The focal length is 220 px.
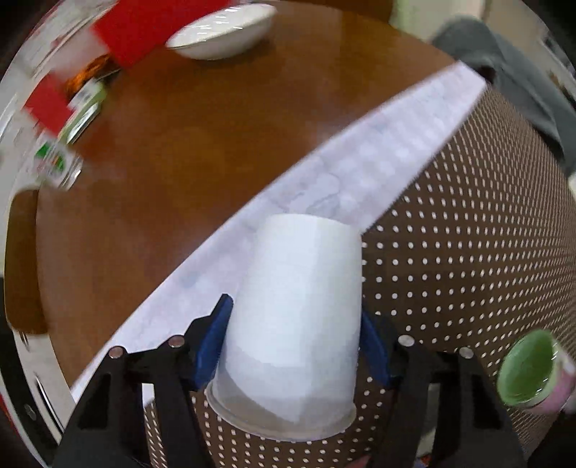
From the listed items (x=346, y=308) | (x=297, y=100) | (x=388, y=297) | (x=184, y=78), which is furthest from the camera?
(x=184, y=78)

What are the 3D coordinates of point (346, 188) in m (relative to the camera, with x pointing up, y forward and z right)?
(0.040, 0.163, 0.043)

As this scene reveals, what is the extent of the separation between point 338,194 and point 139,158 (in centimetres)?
22.7

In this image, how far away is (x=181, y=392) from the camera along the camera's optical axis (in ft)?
0.162

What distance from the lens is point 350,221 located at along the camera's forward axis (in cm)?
15.7

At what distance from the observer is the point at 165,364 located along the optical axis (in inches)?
2.39

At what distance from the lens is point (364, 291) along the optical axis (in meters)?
0.144

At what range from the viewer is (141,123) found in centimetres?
22.6

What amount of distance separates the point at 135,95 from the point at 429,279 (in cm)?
49.3

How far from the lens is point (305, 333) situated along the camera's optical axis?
8.1 cm

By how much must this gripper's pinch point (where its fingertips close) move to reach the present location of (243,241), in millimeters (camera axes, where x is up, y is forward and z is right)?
(34, 32, -34)

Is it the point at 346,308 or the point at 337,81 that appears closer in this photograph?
the point at 346,308

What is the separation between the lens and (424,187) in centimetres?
15.6

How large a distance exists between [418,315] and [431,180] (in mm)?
112

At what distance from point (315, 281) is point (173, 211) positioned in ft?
0.491

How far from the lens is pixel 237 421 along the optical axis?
66mm

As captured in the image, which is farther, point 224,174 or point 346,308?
point 224,174

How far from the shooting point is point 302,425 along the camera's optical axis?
0.063m

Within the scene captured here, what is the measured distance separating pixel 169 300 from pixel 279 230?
11.9 centimetres

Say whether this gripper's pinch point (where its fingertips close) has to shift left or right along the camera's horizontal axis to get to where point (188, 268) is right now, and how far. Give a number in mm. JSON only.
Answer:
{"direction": "left", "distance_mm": 80}

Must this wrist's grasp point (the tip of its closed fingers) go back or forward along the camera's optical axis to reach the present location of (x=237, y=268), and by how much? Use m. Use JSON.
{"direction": "forward", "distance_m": 0.027}

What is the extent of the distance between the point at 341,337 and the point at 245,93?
252mm

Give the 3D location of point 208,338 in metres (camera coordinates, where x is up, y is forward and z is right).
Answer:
(-0.040, 0.080, -0.033)

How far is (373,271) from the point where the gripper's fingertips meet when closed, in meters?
0.062

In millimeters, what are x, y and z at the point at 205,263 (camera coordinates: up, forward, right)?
(-17, 162, -65)

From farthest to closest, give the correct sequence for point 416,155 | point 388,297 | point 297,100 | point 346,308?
point 297,100
point 416,155
point 388,297
point 346,308
